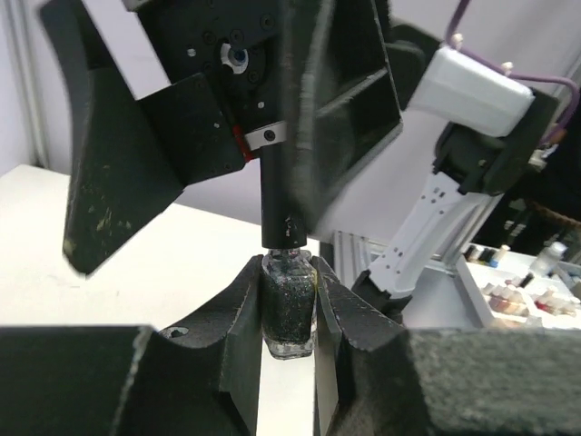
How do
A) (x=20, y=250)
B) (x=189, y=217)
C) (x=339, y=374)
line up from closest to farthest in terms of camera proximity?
1. (x=339, y=374)
2. (x=20, y=250)
3. (x=189, y=217)

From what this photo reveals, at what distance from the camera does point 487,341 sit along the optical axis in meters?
0.03

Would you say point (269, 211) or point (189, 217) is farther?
point (189, 217)

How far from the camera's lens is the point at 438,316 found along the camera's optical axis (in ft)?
2.47

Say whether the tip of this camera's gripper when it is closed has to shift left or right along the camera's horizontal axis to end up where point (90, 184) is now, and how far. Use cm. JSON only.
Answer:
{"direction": "left", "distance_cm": 7.6}

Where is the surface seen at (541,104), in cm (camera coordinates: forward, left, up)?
(36.4, -25.7, 12.3)

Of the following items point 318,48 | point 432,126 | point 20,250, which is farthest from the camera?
point 432,126

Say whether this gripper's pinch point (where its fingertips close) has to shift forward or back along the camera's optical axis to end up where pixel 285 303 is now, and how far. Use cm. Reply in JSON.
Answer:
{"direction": "back", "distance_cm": 2.8}

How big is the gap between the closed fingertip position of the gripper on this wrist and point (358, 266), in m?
0.69

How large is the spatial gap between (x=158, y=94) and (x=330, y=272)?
0.403ft

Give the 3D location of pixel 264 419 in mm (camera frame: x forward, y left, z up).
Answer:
(494, 39, -273)

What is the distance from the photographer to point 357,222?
35.09 inches

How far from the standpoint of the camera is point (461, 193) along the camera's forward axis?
17.45 inches

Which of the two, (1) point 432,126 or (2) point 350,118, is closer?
(2) point 350,118

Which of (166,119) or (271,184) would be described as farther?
(166,119)

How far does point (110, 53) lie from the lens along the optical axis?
0.16 meters

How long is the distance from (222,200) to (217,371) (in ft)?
2.71

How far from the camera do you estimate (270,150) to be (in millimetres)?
122

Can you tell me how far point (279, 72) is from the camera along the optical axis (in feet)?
0.54

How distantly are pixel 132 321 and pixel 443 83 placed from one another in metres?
0.54

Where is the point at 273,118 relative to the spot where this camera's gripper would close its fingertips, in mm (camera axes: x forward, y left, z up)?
(28, 8, 69)

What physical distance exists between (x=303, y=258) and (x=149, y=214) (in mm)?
80

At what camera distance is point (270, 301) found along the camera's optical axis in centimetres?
12.3

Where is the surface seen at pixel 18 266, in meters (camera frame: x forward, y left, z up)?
(0.581, 0.452, -0.071)

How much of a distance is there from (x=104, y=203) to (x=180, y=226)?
0.65m

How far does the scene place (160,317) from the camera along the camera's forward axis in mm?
578

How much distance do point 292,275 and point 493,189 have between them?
38.8cm
